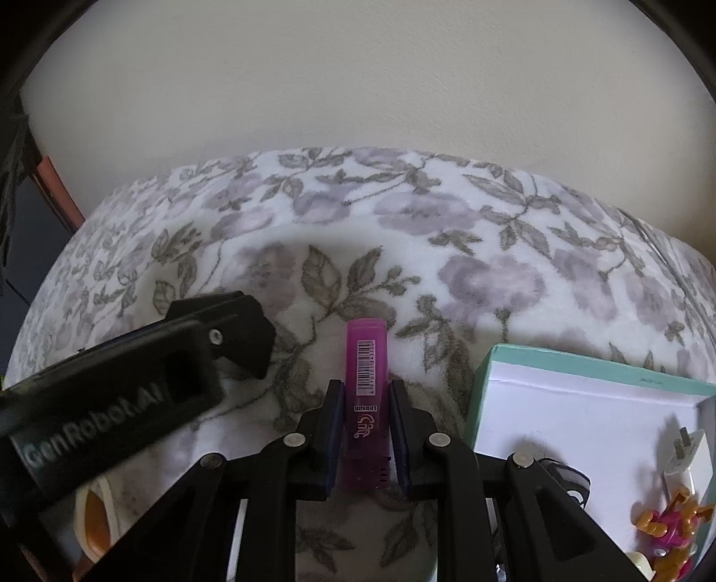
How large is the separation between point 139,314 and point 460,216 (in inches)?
11.04

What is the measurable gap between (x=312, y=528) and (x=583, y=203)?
0.334 m

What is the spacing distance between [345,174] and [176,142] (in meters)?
0.374

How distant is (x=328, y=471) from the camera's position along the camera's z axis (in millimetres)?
68

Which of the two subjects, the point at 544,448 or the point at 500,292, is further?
the point at 500,292

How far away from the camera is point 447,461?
65 millimetres

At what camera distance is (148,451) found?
0.122 meters

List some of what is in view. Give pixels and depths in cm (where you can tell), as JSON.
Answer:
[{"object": "white wall charger", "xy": [691, 452]}, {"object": "plain cream wall", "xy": [358, 80], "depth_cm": 21.3}, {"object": "translucent magenta plastic highlighter pen", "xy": [365, 394], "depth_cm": 11.3}]

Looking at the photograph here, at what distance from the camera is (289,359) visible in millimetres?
147

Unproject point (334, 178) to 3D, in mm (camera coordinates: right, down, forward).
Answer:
(-27, -129, 236)

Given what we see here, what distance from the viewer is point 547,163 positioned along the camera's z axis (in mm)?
213

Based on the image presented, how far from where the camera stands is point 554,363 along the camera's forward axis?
0.104m

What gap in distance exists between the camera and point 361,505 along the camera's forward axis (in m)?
0.105

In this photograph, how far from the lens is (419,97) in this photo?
211 mm

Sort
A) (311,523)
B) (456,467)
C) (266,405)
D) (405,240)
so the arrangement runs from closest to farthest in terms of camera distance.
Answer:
(456,467), (311,523), (266,405), (405,240)

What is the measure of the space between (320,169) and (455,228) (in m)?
0.156

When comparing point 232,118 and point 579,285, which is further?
point 232,118

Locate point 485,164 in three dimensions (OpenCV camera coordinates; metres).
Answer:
(0.122, -0.151, 0.228)
